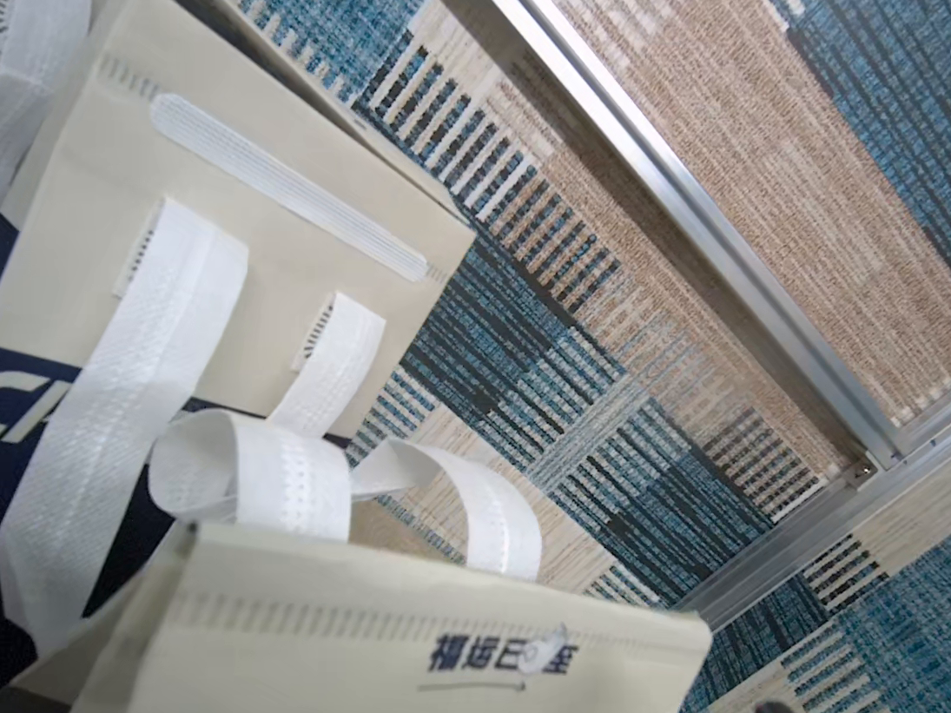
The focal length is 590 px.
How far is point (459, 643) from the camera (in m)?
0.099
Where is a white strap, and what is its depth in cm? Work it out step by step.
Pixel: (133, 387)
Edges: (13, 621), (212, 224)
Size in the image = sqrt((212 - 13)^2 + (621 - 224)^2) = 444 px
Physical size: about 11.3 cm
Distance = focal length * physical size / size in the image = 590 * 11.3 / 444 = 15.0 cm
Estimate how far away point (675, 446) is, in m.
0.590
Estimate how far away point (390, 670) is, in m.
0.093
